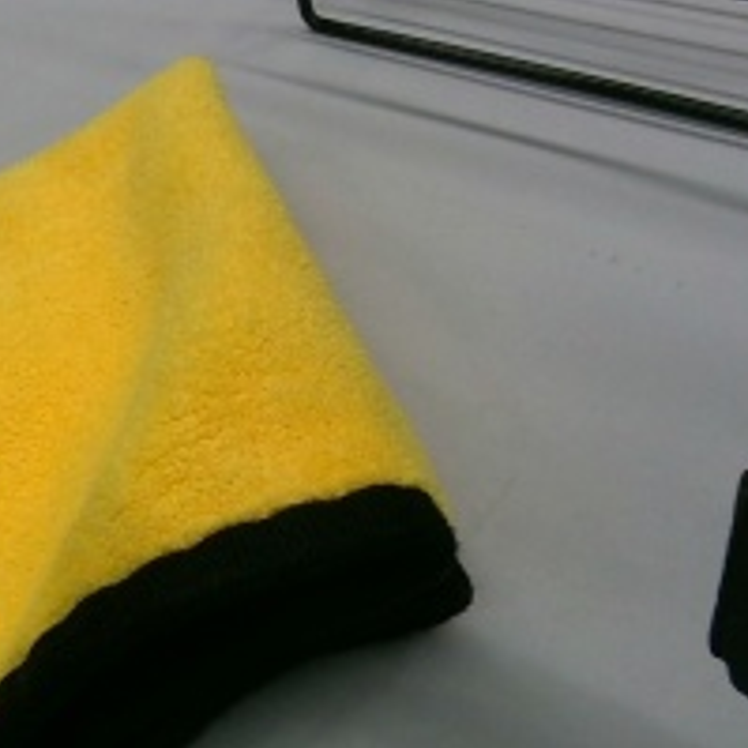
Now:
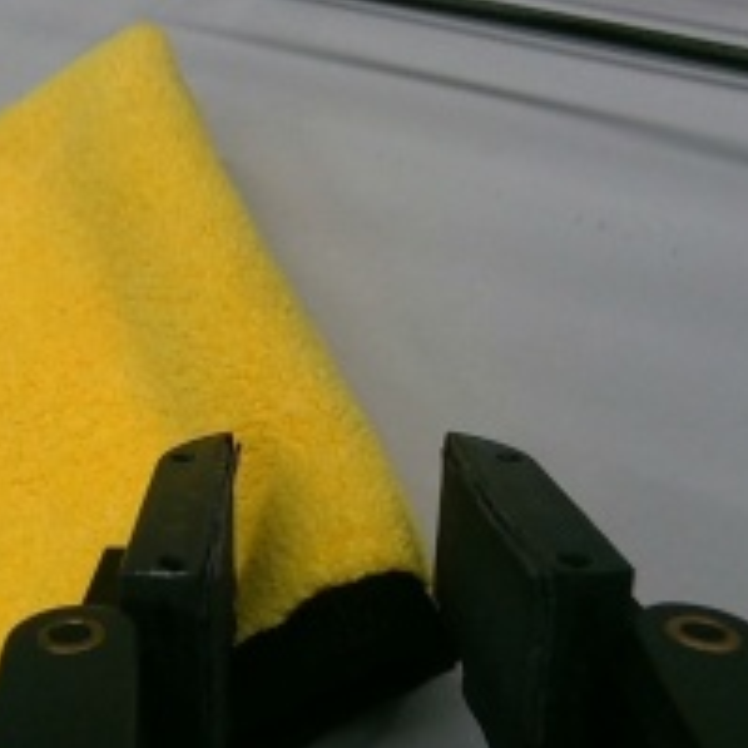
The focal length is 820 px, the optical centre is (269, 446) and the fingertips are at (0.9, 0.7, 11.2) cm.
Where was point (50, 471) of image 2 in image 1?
[111, 442]
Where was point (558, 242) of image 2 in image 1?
[575, 271]
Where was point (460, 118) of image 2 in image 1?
[490, 161]
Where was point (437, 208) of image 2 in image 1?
[468, 237]
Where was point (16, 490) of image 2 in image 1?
[80, 460]
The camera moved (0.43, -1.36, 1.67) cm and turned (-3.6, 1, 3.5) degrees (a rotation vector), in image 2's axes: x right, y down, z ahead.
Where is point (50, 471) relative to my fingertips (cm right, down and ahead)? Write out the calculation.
In image 1: (111, 442)
Lens distortion: small
Corrected for the turn = (111, 442) rotated by (3.6, -1, -3.5) degrees = (94, 400)
Shift in y = 400 - 471 = -71 px
Pixels from centre = 400 - 446 = -46 px
Depth = (focal length · move down - pixels from centre · move ahead) / shift = (820 · (-1.36) - (-46) · 1.67) / (-71) = (-1115.2 - (-76.82)) / (-71) = -1038.38 / (-71) = 14.6 cm
Right of the camera = (x - centre x) · depth / focal length = (50 - 269) · 14.6 / 820 = -3.9 cm
Down from the camera = (y - centre y) · depth / focal length = (471 - 446) · 14.6 / 820 = 0.4 cm
From the fingertips = (right, down, depth) - fingertips = (-3.9, 0.4, 14.6) - (0.9, 0.7, 11.2) = (-4.8, -0.3, 3.4) cm
Would closing now pinch that exact spot? no
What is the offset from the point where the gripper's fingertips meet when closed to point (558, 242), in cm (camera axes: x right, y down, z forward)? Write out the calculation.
In image 1: (575, 271)
Lens distortion: small
Corrected for the turn = (575, 271) rotated by (3.6, -1, -3.5) degrees = (551, 199)
Shift in y = 199 - 242 = -43 px
Pixels from centre = 199 - 446 = -247 px
Depth = (focal length · move down - pixels from centre · move ahead) / shift = (820 · (-1.36) - (-247) · 1.67) / (-43) = (-1115.2 - (-412.49)) / (-43) = -702.71 / (-43) = 16.3 cm
Right of the camera = (x - centre x) · depth / focal length = (558 - 269) · 16.3 / 820 = 5.7 cm
Down from the camera = (y - centre y) · depth / focal length = (242 - 446) · 16.3 / 820 = -4.1 cm
From the fingertips = (right, down, depth) - fingertips = (5.7, -4.1, 16.3) - (0.9, 0.7, 11.2) = (4.8, -4.8, 5.1) cm
Would closing now pinch that exact spot? no
